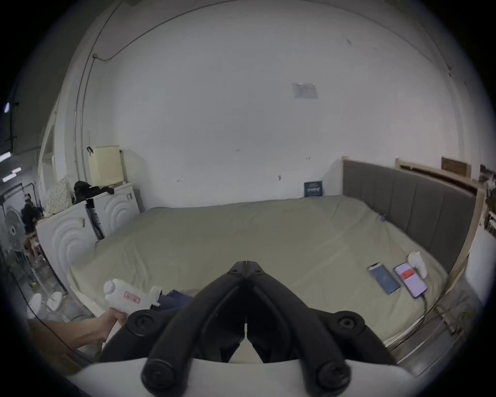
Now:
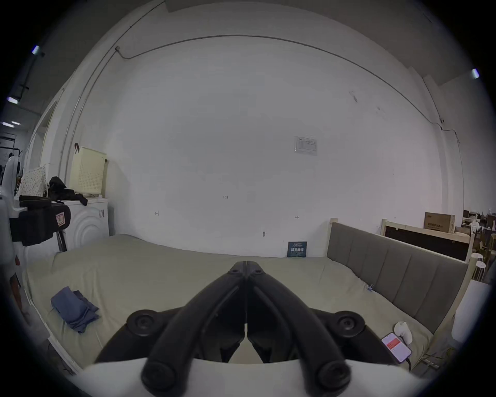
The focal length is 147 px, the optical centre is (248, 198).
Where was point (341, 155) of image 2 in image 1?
[343, 95]
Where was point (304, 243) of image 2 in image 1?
[320, 182]
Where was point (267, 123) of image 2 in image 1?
[262, 75]
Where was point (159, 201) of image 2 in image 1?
[178, 169]
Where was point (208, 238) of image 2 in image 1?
[228, 191]
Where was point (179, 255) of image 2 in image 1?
[205, 210]
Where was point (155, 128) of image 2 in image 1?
[158, 108]
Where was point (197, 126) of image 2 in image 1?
[197, 94]
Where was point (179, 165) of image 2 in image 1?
[189, 133]
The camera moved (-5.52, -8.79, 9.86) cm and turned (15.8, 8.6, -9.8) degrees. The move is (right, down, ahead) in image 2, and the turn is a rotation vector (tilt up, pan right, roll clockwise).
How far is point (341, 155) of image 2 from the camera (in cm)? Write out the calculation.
Same point in image 1: (343, 95)
Lens distortion: too large to triangulate
Estimated depth ≈ 121.3 cm
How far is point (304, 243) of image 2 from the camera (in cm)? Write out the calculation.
Same point in image 1: (320, 182)
Lens distortion: too large to triangulate
Estimated depth ≈ 120.7 cm
